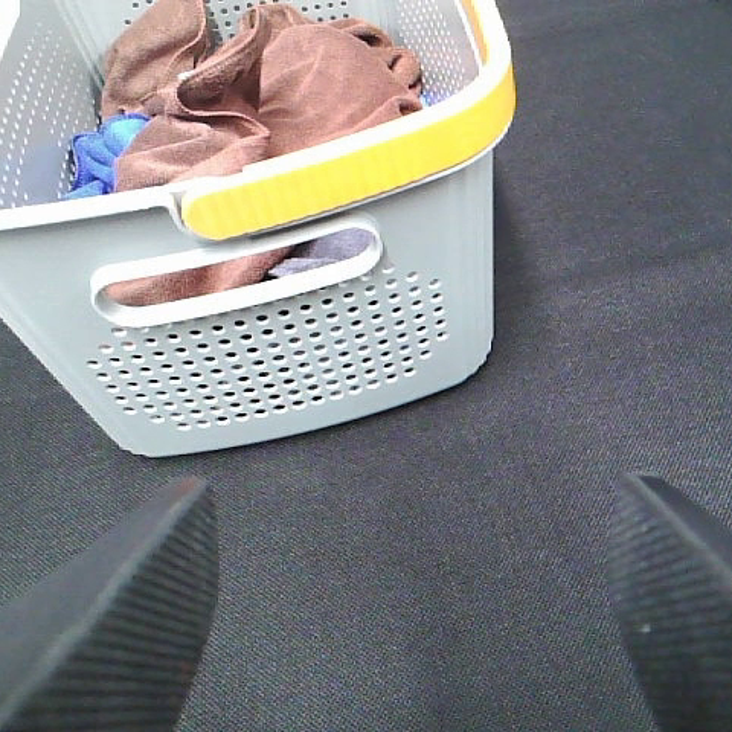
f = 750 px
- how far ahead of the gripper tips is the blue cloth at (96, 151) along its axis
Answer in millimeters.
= 396
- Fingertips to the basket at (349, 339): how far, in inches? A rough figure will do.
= 10
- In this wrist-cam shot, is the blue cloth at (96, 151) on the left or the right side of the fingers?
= left
